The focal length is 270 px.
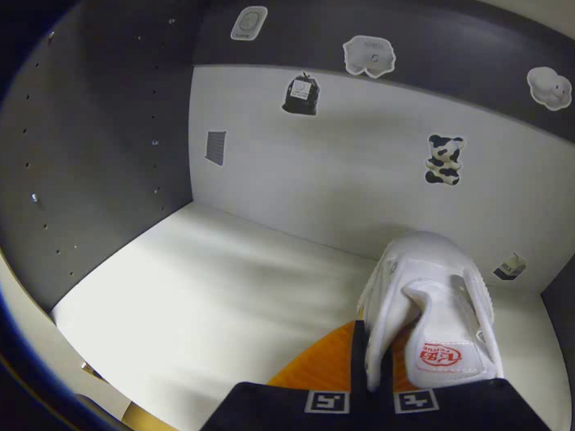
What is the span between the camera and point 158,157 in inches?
10.81

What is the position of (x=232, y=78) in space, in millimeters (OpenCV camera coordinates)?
(-70, -159, 237)

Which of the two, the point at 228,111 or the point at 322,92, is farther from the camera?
the point at 228,111

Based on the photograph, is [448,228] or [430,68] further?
[448,228]

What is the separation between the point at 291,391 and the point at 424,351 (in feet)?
0.193

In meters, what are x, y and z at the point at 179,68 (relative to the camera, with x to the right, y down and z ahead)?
(-0.142, -0.181, 0.234)

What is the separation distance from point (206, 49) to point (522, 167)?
14.20 inches

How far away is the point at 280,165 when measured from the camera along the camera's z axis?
0.866 ft

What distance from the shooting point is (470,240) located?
0.209 meters

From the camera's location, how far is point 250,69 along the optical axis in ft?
0.733

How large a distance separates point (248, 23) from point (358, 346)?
318 millimetres

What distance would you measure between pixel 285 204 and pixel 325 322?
0.482 feet

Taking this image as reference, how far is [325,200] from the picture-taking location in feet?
0.856

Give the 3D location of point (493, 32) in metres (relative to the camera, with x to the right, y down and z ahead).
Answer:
(0.149, -0.175, 0.106)

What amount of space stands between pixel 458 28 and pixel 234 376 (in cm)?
35.3

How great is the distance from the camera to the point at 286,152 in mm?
252

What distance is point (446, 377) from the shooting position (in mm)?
66

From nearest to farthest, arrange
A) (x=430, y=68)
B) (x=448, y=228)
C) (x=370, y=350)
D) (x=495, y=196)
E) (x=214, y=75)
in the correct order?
1. (x=370, y=350)
2. (x=430, y=68)
3. (x=495, y=196)
4. (x=448, y=228)
5. (x=214, y=75)

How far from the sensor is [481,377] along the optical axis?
0.193 ft

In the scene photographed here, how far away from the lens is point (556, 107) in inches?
4.21

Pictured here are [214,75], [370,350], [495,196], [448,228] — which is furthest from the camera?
[214,75]

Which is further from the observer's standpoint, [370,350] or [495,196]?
[495,196]

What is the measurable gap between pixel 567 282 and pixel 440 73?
0.944ft
